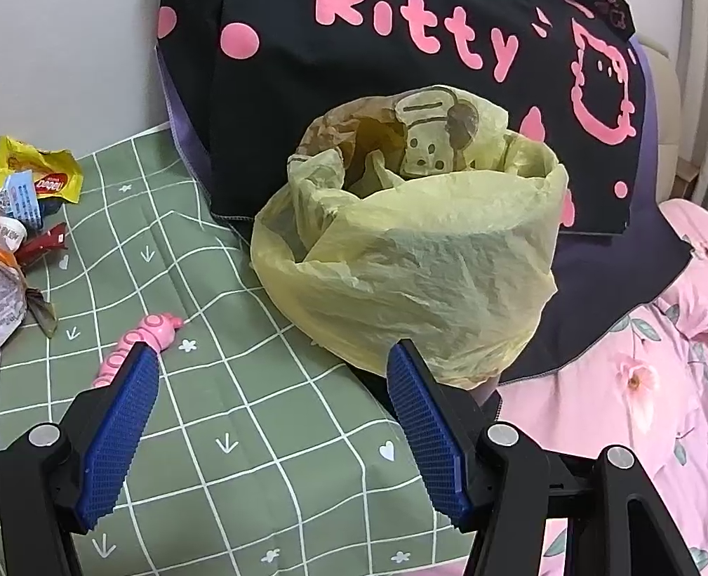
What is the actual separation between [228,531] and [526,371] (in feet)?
1.298

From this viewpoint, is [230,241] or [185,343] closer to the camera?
[185,343]

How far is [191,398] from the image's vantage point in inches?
10.97

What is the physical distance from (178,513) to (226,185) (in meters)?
0.289

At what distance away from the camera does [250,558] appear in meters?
0.227

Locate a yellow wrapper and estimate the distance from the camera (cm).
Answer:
(37, 173), 35.6 cm

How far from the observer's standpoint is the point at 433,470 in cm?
8.5

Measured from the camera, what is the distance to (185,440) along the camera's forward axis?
0.821 feet

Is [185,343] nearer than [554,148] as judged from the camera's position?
Yes

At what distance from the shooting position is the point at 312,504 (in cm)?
24.3

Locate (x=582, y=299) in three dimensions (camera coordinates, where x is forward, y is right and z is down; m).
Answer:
(0.629, 0.370, 0.027)

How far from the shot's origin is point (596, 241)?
2.456 ft

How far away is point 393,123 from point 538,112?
36.0 cm

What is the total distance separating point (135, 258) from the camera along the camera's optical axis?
34.7cm

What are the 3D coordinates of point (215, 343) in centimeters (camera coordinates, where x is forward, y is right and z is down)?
(32.4, -10.6, 4.4)

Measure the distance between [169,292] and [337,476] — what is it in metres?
0.203

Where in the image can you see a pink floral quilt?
[693,436]

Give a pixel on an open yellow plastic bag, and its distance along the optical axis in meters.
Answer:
[419,275], 0.243 meters

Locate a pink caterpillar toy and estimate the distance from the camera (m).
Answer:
(157, 330), 0.298 m

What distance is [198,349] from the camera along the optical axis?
0.318 metres
